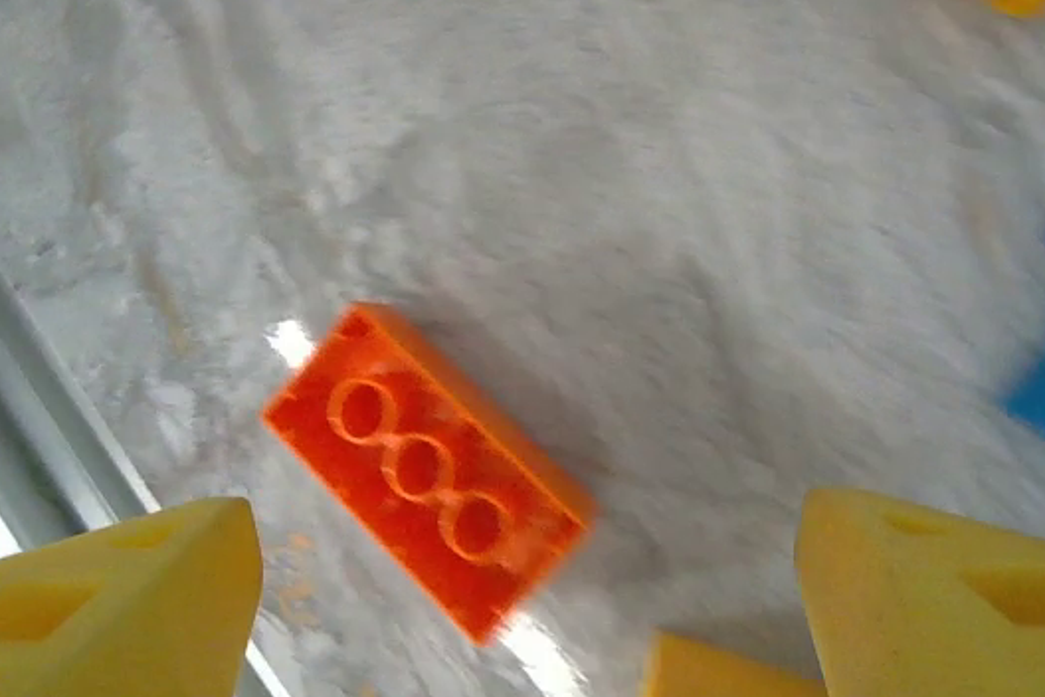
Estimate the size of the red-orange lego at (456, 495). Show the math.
Physical size ≈ 6.2 cm
Opposite edges: (313, 357), (541, 577)
Size in the image = √((541 − 313)² + (577 − 357)²) = 317 px
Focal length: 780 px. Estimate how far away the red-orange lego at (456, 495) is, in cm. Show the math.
Distance = focal length × physical size / size in the image = 780 × 6.2 / 317 = 15.3 cm
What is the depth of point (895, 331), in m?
0.156
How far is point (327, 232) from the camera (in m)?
0.183
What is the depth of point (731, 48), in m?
0.169
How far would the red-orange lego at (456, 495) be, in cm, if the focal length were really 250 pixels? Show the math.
Distance = focal length × physical size / size in the image = 250 × 6.2 / 317 = 4.9 cm
